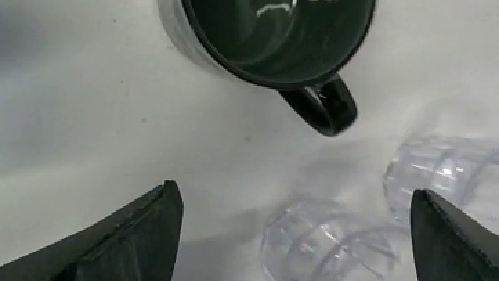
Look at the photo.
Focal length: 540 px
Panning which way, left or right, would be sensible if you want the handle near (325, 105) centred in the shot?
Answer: right
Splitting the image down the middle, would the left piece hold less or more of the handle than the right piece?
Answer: less
